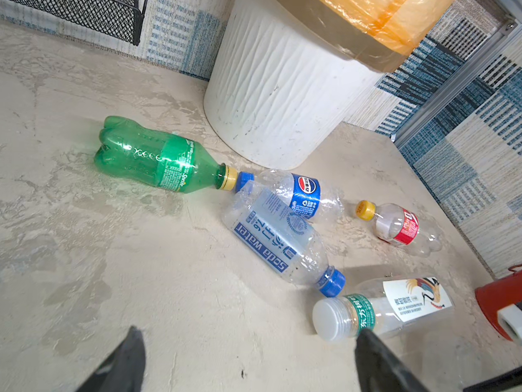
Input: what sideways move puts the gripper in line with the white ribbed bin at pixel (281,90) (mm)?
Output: Right: 46 millimetres
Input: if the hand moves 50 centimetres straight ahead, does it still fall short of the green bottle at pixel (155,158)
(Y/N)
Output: N
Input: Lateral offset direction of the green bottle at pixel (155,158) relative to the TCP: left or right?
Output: Left
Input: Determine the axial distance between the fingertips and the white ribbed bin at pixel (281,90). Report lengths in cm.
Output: 31.8 centimetres
